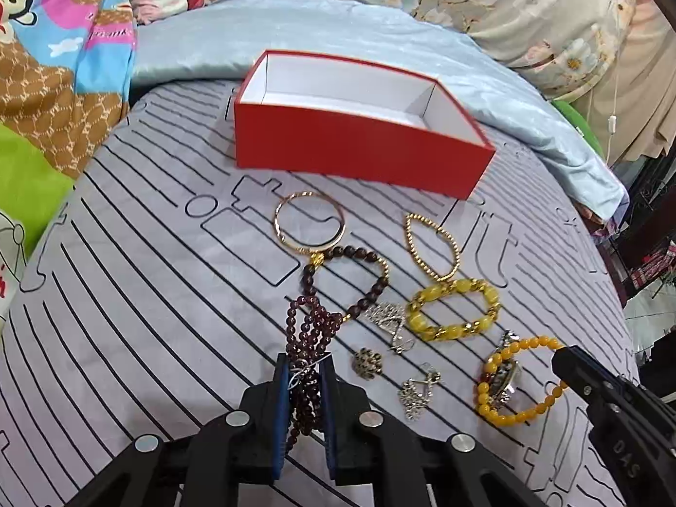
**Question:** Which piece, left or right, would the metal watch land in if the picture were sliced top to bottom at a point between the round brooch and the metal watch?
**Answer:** right

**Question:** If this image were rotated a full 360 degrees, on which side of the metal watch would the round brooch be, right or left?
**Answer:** left

